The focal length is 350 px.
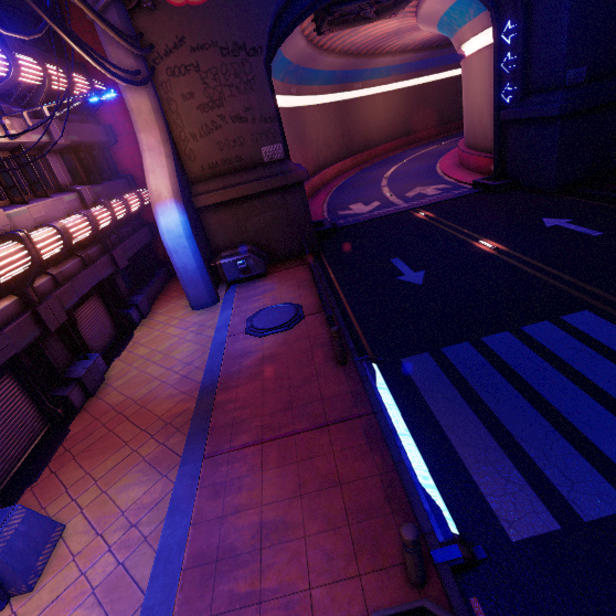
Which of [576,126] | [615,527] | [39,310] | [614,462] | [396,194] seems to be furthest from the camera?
[396,194]

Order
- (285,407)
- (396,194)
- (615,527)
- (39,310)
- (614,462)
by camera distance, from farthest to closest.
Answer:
(396,194)
(39,310)
(285,407)
(614,462)
(615,527)

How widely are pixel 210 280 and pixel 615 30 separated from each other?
20.9m

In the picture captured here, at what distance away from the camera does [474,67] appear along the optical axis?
23872mm

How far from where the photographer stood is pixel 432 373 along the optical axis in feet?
27.3

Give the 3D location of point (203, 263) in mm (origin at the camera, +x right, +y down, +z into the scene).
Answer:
(-4104, -1771, 13954)

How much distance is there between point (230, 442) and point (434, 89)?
60.1 metres

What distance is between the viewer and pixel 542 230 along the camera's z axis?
14.0 m

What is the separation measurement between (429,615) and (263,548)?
8.81 feet

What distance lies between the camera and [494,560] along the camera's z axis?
485 centimetres

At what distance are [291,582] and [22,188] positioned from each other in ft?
42.3

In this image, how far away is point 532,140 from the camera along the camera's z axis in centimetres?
1809

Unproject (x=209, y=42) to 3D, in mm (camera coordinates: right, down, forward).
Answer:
(-3925, -10570, 13885)

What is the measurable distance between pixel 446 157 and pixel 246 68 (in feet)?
86.6

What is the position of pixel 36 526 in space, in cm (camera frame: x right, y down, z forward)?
(-470, 378, 629)

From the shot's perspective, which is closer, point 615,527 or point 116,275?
point 615,527

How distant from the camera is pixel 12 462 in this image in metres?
8.34

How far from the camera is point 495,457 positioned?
20.1 feet

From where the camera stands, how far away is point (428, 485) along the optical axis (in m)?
5.84

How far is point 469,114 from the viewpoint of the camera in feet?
86.7

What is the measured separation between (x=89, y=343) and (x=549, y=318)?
553 inches

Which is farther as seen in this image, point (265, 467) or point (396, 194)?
point (396, 194)

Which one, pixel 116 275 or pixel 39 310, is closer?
pixel 39 310
